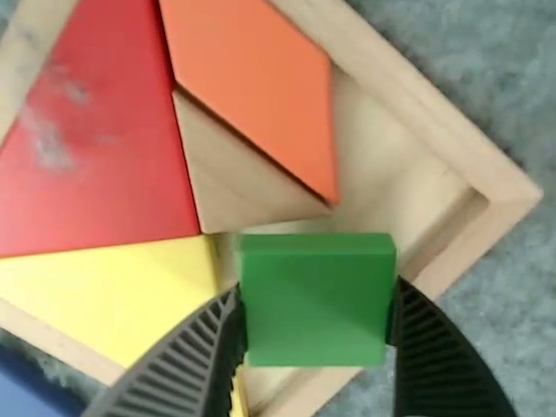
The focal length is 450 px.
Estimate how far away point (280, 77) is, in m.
0.103
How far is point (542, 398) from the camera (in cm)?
15.3
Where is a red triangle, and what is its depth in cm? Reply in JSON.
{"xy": [92, 140], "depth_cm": 10.9}
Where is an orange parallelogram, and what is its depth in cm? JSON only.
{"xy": [257, 81], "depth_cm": 10.3}
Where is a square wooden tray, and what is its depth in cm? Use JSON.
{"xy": [454, 152], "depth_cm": 11.5}
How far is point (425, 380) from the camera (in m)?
0.089
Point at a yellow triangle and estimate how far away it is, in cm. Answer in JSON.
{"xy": [111, 298], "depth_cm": 12.6}
